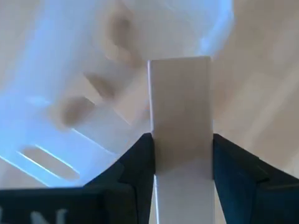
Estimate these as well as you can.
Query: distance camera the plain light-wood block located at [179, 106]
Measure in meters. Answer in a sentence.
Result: The estimated depth of the plain light-wood block located at [179, 106] from the camera is 0.101 m.
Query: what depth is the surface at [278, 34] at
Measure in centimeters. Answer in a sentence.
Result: The camera is separated from the surface at [278, 34] by 19.3 cm.
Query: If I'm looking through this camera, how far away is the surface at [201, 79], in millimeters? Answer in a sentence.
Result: The camera sees the surface at [201, 79] at a depth of 98 mm.
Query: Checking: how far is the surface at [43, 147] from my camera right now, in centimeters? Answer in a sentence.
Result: The distance between the lens and the surface at [43, 147] is 26.2 cm.
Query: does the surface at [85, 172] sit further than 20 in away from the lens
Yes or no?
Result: no
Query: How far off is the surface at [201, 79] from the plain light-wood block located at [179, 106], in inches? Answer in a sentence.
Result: The segment joining the plain light-wood block located at [179, 106] and the surface at [201, 79] has a length of 0.7 in.
